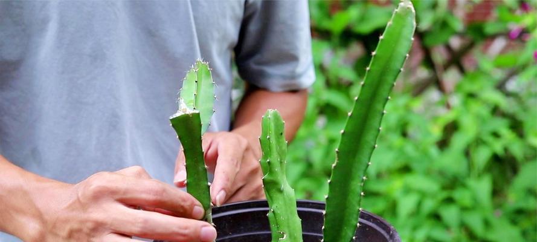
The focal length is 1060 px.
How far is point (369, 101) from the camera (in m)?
1.054
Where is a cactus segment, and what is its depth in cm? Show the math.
Location: (195, 129)
Opposite edges: (196, 61), (205, 219)
Apparent size = sqrt((205 - 196)^2 + (219 - 61)^2) = 158 px
Actual size ≈ 16.0 cm
Distance = focal length * actual size / apparent size = 1060 * 16.0 / 158 = 107.3 cm
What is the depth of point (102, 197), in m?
1.020
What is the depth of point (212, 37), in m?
1.390
